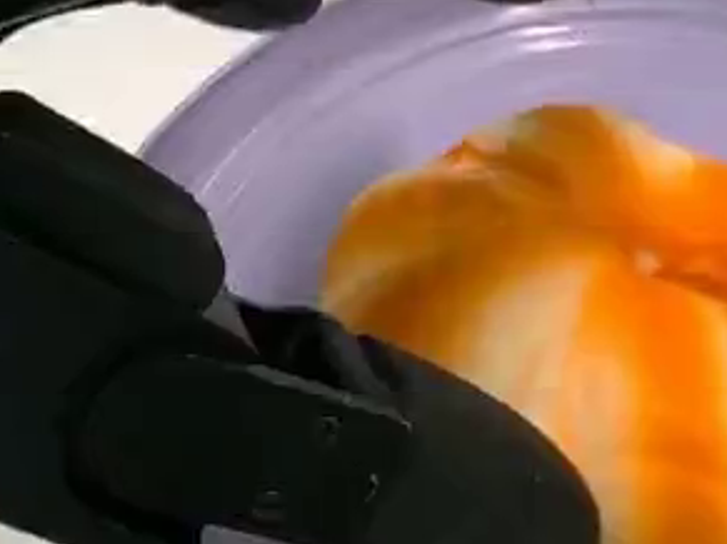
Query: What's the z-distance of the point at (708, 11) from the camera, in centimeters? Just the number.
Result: 23.5
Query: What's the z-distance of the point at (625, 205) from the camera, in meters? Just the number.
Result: 0.170
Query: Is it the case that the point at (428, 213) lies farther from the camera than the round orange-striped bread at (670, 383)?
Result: Yes
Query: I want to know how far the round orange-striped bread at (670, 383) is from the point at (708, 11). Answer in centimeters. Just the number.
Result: 13.6
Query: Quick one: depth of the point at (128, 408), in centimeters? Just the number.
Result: 9.0
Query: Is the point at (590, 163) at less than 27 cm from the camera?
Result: Yes
